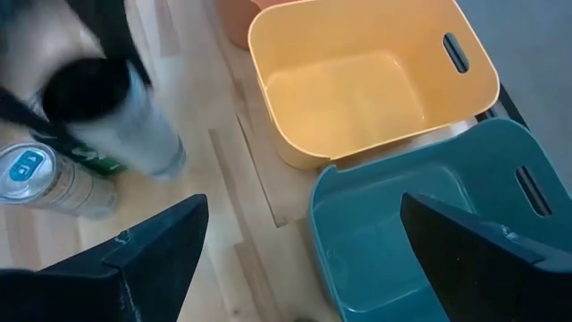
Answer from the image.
**Question:** How far does the camera sit from pixel <86, 204>?
**Answer:** ~288 millimeters

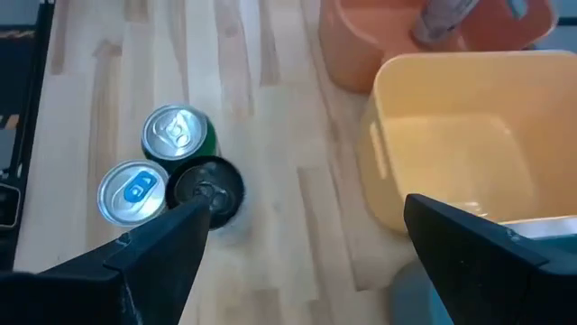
**Question:** How far does the camera sit from pixel <433, 308>?
**Answer:** ~224 millimeters

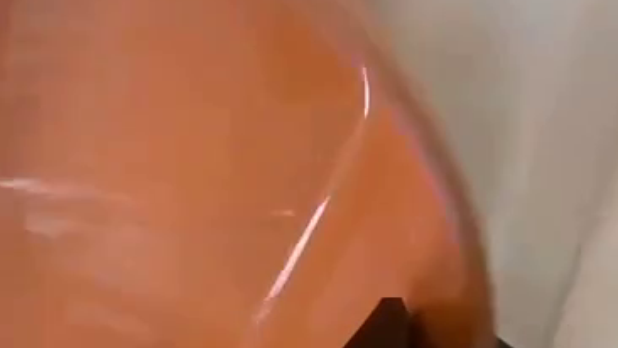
**Question:** How far does the camera sit from pixel <259, 156>?
**Answer:** ~184 millimeters

